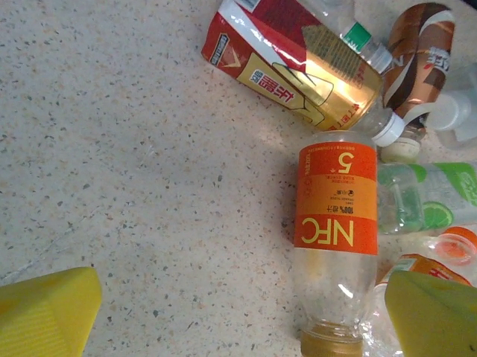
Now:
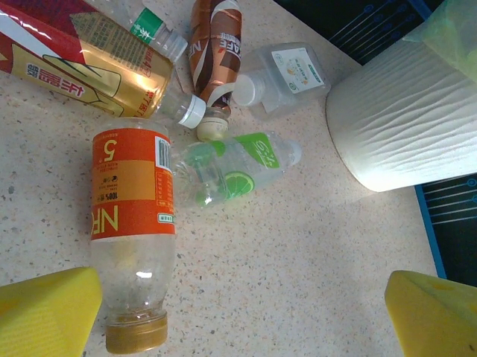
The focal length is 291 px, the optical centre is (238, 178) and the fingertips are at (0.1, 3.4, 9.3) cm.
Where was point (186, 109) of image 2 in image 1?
[383, 127]
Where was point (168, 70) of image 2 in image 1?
[378, 84]
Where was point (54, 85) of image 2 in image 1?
[268, 91]
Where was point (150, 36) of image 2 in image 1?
[356, 50]
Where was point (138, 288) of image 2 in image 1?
[338, 305]
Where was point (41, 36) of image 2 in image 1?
[276, 46]
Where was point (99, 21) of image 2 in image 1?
[324, 33]
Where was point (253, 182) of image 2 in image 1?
[452, 218]
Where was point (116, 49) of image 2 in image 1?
[335, 60]
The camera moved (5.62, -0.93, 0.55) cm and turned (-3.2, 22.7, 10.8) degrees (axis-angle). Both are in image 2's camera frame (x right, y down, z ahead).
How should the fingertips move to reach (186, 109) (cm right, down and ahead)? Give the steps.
In image 1: (383, 127)
Lens distortion: small
With the camera's turn undone = (383, 127) rotated by (3.2, -22.7, -10.8) degrees = (247, 102)
Parallax in x = 247 - 186 = 61 px
Pixels from centre = 247 - 238 = 9 px
Depth = (focal length * move right - pixels from centre * move ahead) / parallax = (291 * 5.62 - 9 * 0.55) / 61 = (1635.42 - 4.95) / 61 = 1630.47 / 61 = 26.7 cm
Right of the camera = (x - centre x) * depth / focal length = (186 - 238) * 26.7 / 291 = -4.8 cm
Down from the camera = (y - centre y) * depth / focal length = (109 - 178) * 26.7 / 291 = -6.3 cm
From the fingertips = (right, down, depth) - fingertips = (-4.8, -6.3, 26.7) - (0.1, 3.4, 9.3) = (-4.9, -9.7, 17.4) cm
If I closed now, would that point be between the fingertips? no
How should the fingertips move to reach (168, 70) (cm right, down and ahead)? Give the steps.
In image 1: (378, 84)
Lens distortion: small
With the camera's turn undone = (378, 84) rotated by (3.2, -22.7, -10.8) degrees = (236, 62)
Parallax in x = 236 - 168 = 68 px
Pixels from centre = 236 - 238 = -2 px
Depth = (focal length * move right - pixels from centre * move ahead) / parallax = (291 * 5.62 - (-2) * 0.55) / 68 = (1635.42 - (-1.1)) / 68 = 1636.52 / 68 = 24.1 cm
Right of the camera = (x - centre x) * depth / focal length = (168 - 238) * 24.1 / 291 = -5.8 cm
Down from the camera = (y - centre y) * depth / focal length = (70 - 178) * 24.1 / 291 = -8.9 cm
From the fingertips = (right, down, depth) - fingertips = (-5.8, -8.9, 24.1) - (0.1, 3.4, 9.3) = (-5.9, -12.3, 14.8) cm
If I closed now, would that point be between the fingertips? no
